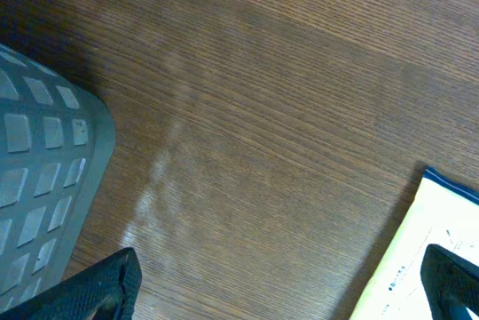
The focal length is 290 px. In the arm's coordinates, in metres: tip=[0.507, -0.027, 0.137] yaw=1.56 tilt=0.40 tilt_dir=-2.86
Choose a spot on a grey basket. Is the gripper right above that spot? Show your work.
Grey basket: pixel (56, 124)
Going straight down, the gripper lands at: (301, 188)
Offset right in the picture: about -0.150 m
Offset up in the picture: about 0.047 m
Picture right, in the arm's axes = (cos(yaw), sin(yaw)) = (cos(1.56), sin(1.56)) = (0.011, 1.000)
Picture up, in the arm's axes = (-sin(yaw), cos(yaw)) = (-1.000, 0.011)
Move = offset right * picture right + offset up * picture up = -0.150 * (0.011, 1.000) + 0.047 * (-1.000, 0.011) = (-0.049, -0.149) m
Goal = tip + move = (0.507, -0.027) + (-0.049, -0.149) = (0.458, -0.176) m
Distance to move = sqrt((-0.049)^2 + (-0.149)^2) = 0.157 m
Lined up (within 0.02 m)? 0.157 >= 0.02, so no
